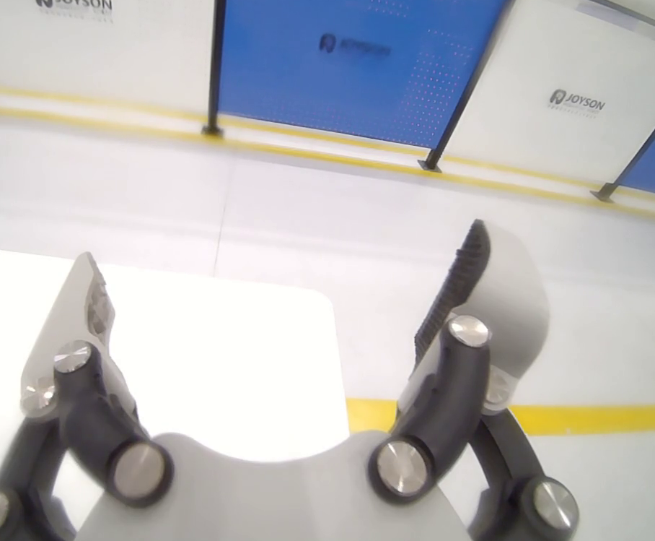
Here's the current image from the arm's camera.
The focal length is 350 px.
The camera sees the point at (187,323) at a depth of forty-two centimetres.
The point at (187,323) and the point at (305,108) are one hundred eighty-eight centimetres apart.
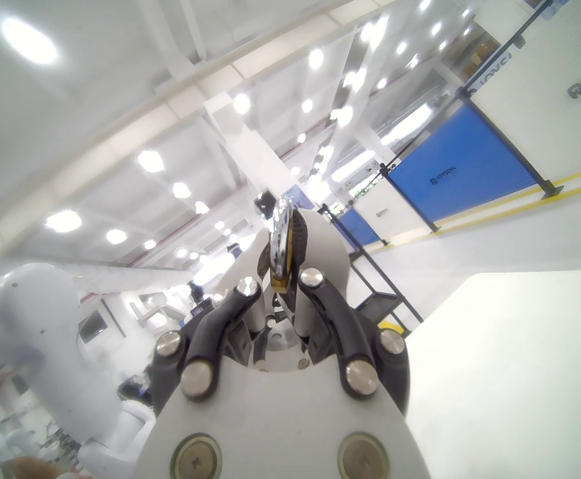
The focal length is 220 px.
The camera sees the point at (179,129) at a depth of three hundred fifty-six centimetres.
The point at (398,188) and the point at (482,138) are one hundred twenty-seven centimetres apart.
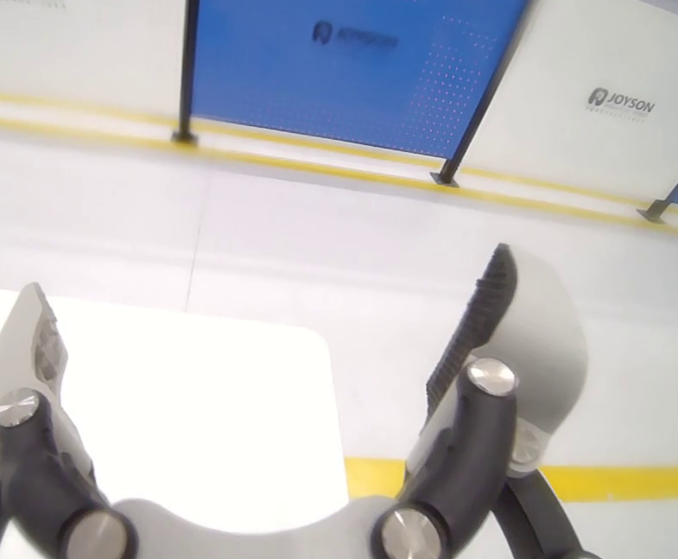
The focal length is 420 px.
The camera sees the point at (181,320) at a depth of forty-five centimetres.
The point at (642,28) and the point at (96,15) are two hundred fifty-two centimetres apart.
